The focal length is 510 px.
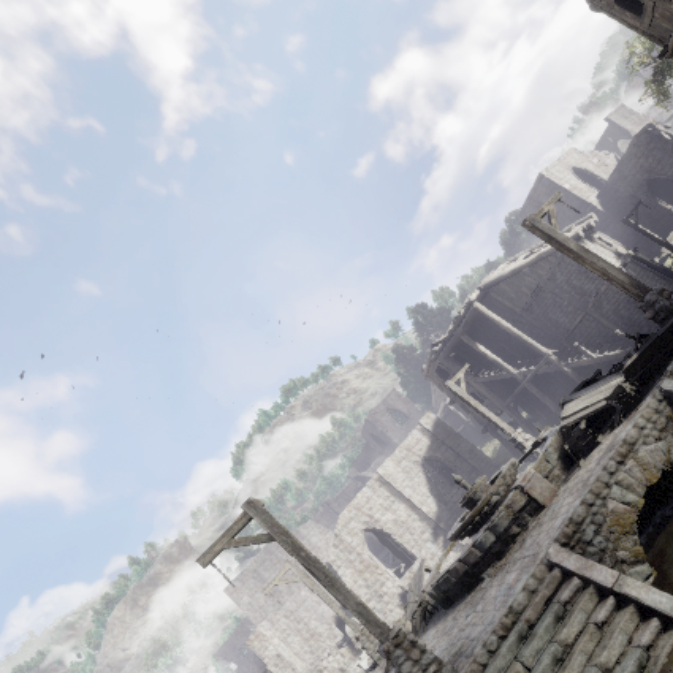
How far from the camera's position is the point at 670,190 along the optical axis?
1528 inches

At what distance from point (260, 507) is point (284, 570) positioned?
10059 millimetres

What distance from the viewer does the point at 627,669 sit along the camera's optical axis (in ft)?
21.0

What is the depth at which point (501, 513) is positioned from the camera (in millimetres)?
11652

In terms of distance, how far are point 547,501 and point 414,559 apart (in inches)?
935

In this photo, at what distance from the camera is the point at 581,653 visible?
6.89 m

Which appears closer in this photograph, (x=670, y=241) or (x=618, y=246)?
(x=618, y=246)

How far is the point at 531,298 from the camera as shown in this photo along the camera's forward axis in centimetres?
3033

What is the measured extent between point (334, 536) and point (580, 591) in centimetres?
2753

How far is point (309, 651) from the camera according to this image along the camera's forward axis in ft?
124

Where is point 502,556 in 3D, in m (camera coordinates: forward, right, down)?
(11.56, 4.02, 5.32)

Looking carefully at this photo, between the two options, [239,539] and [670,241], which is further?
[670,241]

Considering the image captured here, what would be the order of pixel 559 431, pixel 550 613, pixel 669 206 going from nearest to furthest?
pixel 550 613 → pixel 559 431 → pixel 669 206

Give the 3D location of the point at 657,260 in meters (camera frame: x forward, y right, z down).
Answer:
(36.76, 23.39, -5.32)

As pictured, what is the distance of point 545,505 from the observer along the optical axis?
11.5m

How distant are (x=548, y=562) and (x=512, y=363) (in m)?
25.4

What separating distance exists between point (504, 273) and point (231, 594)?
4017 centimetres

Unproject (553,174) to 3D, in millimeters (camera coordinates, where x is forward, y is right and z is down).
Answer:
(40706, 17111, -12396)

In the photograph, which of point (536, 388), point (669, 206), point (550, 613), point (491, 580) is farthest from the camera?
point (669, 206)

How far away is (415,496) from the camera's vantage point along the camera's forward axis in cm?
3421

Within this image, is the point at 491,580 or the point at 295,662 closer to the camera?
the point at 491,580

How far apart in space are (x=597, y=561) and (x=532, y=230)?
8.43 m

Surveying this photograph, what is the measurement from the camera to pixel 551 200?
45.3 feet
